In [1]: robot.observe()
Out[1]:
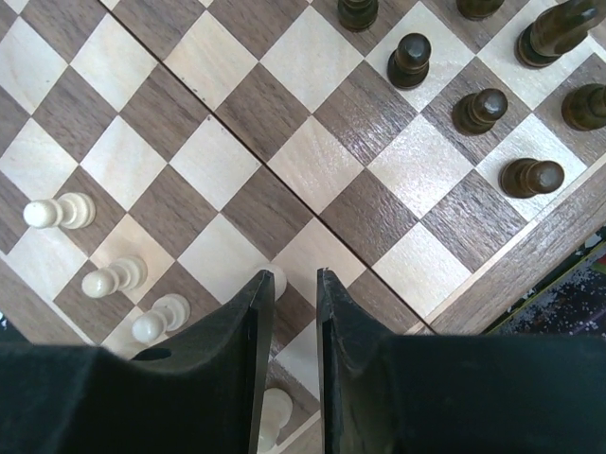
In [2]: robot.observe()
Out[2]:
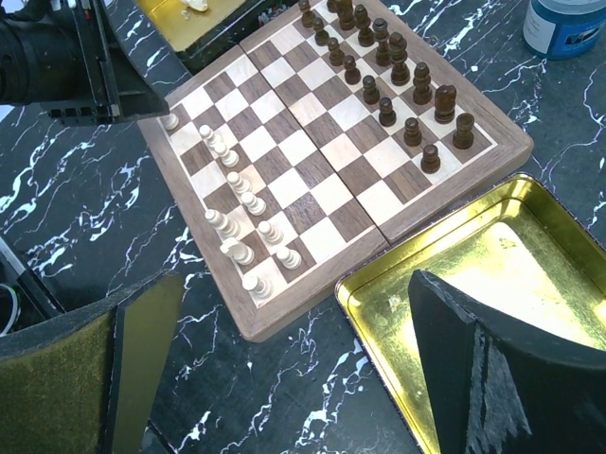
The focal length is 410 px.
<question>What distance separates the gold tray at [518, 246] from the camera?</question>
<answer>About 319 mm</answer>
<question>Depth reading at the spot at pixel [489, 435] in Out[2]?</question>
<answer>About 83 mm</answer>
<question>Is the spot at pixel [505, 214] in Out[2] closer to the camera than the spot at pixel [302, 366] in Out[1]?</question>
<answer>No</answer>
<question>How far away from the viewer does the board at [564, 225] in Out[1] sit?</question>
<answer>About 157 mm</answer>
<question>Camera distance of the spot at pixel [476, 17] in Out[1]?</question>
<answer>About 153 mm</answer>
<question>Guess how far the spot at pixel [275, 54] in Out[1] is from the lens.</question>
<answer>About 166 mm</answer>
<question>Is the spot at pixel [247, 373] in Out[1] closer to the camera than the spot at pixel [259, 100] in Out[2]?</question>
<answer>Yes</answer>
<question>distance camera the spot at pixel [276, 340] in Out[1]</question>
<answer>About 180 mm</answer>
